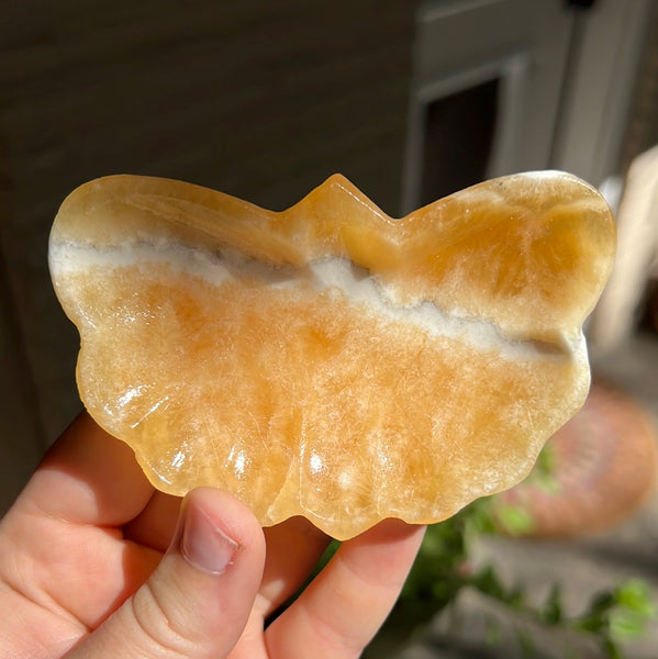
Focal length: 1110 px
Give me the range from the camera to the orange calcite stone. A rough figure will do. 23 cm
Determine the distance from the orange calcite stone located at <335, 339> to the surface at <517, 308>. A rough figure will do. 4 cm
What is the depth value of the surface at <500, 361>? A rough figure will do. 23 cm
What distance is the surface at <445, 398> from the camera at? A rough figure will do. 23 cm
How far apart, point to point, are the surface at <500, 361> and the surface at <316, 214>? A rough figure will do. 5 cm
Depth to the surface at <316, 214>, please. A rough figure will do. 22 cm
